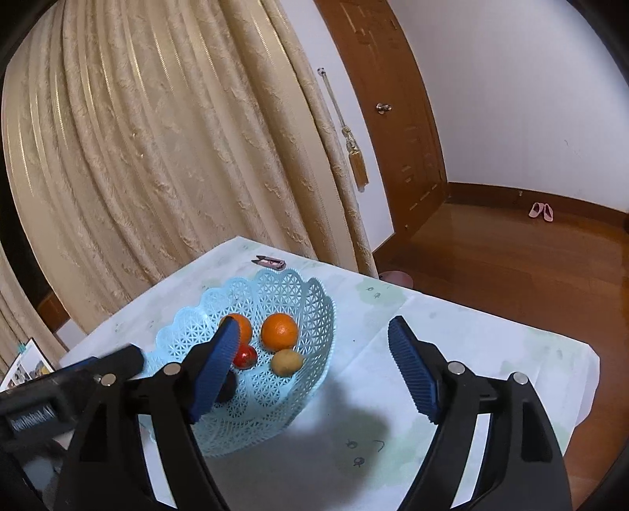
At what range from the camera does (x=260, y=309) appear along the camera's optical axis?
0.900 feet

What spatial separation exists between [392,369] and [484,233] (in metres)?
1.796

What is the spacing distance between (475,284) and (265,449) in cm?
138.6

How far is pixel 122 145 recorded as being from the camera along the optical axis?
1.759ft

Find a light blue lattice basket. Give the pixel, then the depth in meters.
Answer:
(311, 307), 0.229 meters

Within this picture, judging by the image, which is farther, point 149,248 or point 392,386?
point 149,248

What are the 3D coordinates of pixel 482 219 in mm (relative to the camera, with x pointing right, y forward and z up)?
(1406, 1614, 312)

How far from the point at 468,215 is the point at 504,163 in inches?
23.61

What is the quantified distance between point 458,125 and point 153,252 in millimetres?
2323

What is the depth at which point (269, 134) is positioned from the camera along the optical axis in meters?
0.793

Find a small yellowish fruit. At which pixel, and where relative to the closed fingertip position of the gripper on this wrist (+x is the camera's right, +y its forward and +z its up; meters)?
(287, 363), offset (-0.022, 0.062, -0.053)

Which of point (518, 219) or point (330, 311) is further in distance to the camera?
point (518, 219)

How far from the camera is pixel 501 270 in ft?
3.688

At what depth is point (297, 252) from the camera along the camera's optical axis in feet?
3.190

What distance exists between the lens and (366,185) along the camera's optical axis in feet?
4.274

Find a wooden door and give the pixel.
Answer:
[393, 98]

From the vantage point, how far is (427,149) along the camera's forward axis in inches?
66.70

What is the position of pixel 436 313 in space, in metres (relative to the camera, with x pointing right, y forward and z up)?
(0.119, 0.205, -0.053)

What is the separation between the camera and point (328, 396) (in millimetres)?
173

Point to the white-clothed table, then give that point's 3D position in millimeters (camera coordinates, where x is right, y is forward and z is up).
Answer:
[491, 354], at (145, 143, -78)

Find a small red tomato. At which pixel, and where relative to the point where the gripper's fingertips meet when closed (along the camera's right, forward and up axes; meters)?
[246,357], offset (-0.063, 0.080, -0.058)

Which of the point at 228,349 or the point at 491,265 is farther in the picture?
the point at 491,265
